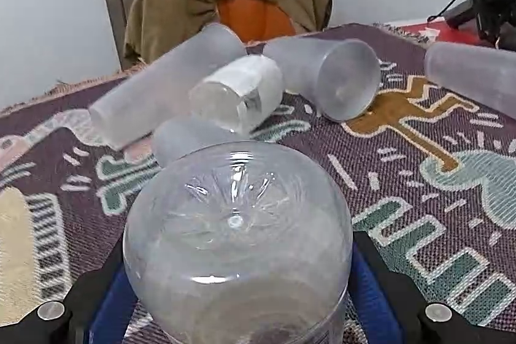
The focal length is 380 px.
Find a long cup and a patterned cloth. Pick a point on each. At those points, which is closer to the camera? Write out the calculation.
Long cup: pixel (337, 73), depth ≈ 36.3 cm
Patterned cloth: pixel (497, 214), depth ≈ 25.4 cm
Compare the depths: 25.4 < 36.3
Closer to the camera: patterned cloth
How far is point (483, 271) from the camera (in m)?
0.21
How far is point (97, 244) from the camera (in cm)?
27.5
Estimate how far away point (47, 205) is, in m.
0.32
